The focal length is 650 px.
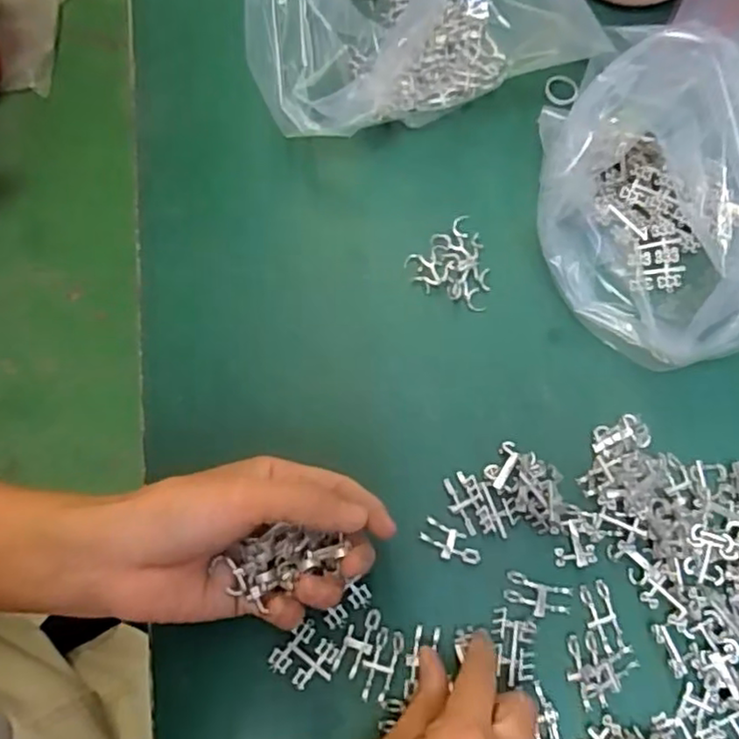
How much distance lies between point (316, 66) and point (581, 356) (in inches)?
9.54

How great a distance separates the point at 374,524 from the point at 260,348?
0.464ft

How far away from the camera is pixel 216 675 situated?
1.070ft

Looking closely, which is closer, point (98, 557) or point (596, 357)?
point (98, 557)

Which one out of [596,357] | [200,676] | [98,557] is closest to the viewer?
[98,557]

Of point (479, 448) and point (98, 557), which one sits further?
point (479, 448)

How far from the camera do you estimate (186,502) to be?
0.900 ft

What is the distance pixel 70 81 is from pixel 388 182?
123.2 centimetres

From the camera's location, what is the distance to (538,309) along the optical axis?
14.91 inches

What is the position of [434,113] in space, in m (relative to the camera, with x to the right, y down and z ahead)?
(0.044, -0.171, 0.424)

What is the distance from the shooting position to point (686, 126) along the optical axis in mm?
307

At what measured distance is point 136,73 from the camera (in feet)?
1.482

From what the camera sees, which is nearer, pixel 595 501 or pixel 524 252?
pixel 595 501

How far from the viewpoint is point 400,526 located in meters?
0.340

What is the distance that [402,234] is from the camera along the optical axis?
39.9cm

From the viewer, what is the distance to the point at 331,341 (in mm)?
386

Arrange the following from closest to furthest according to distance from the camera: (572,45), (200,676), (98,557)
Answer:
(98,557), (200,676), (572,45)

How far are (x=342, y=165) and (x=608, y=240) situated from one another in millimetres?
176

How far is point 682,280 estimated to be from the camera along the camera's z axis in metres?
0.373

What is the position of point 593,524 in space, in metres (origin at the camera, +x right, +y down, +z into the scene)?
(0.119, 0.082, 0.334)

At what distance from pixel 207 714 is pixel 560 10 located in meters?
0.469

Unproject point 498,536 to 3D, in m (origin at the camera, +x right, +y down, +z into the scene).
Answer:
(0.069, 0.089, 0.339)

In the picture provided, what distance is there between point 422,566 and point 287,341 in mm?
149
